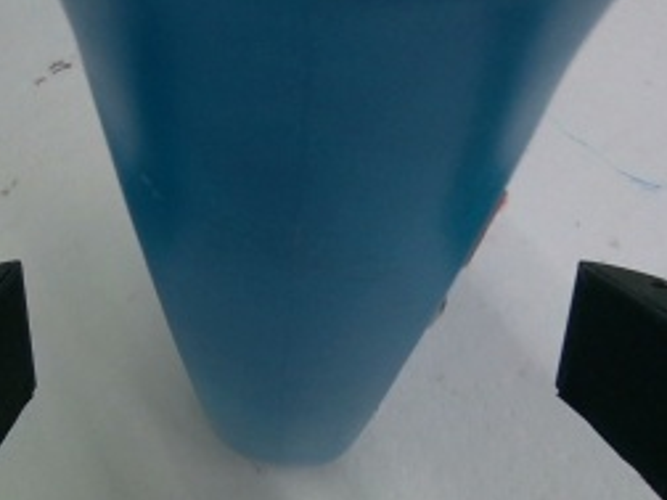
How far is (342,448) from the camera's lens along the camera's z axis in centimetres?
15.1

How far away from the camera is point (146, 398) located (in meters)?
0.163

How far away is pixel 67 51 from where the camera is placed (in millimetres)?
222

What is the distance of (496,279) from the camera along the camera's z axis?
193 millimetres

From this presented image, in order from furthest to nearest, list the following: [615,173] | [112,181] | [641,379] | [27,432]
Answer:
[615,173] > [112,181] > [27,432] > [641,379]

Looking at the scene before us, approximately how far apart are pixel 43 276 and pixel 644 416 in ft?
0.540

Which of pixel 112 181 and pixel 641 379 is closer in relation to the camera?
pixel 641 379

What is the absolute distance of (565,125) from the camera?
22.6cm

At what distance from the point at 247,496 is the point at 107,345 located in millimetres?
61

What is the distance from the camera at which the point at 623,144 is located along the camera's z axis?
0.224 m

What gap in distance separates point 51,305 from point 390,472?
114mm

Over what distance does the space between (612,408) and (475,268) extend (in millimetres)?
102

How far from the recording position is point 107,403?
16.1 cm

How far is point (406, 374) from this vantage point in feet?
0.576

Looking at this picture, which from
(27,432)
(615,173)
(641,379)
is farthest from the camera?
(615,173)

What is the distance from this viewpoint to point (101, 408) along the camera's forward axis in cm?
16.0

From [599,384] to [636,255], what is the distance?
122 millimetres

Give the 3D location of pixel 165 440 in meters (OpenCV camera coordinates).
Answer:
(-0.048, 0.054, 0.158)

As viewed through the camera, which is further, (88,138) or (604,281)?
(88,138)

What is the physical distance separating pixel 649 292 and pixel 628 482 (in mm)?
103

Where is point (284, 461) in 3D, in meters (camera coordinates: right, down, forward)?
(-0.014, 0.057, 0.154)

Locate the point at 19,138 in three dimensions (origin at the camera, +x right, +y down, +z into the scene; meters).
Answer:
(-0.117, -0.042, 0.200)

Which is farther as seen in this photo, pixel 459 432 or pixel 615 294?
pixel 459 432
